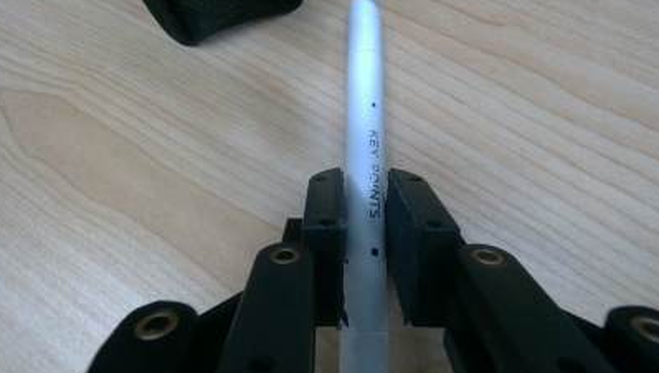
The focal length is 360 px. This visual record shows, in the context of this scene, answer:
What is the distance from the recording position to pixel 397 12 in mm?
147

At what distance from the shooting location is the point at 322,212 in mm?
79

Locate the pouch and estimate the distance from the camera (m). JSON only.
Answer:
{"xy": [218, 7], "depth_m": 0.126}

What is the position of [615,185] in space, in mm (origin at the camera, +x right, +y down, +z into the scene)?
(95, 0, 118)

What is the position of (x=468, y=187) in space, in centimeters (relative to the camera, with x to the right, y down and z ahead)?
(4.6, 0.0, 11.8)

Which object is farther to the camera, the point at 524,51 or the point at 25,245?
the point at 524,51

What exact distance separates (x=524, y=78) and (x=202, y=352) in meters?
0.139

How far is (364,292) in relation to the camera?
8.5cm

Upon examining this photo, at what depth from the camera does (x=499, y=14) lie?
0.147 m

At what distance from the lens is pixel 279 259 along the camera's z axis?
71 mm

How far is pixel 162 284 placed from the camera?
0.347 ft

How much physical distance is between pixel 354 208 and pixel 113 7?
0.447 feet

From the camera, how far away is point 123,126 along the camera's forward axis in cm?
12.6

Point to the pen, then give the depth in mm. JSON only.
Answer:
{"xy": [364, 111], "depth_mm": 105}

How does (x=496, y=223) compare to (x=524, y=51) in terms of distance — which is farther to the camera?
(x=524, y=51)

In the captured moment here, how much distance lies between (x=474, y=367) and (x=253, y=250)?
0.068m

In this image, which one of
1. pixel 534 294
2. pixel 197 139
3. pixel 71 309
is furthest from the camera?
pixel 197 139

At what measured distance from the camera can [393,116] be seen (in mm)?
128
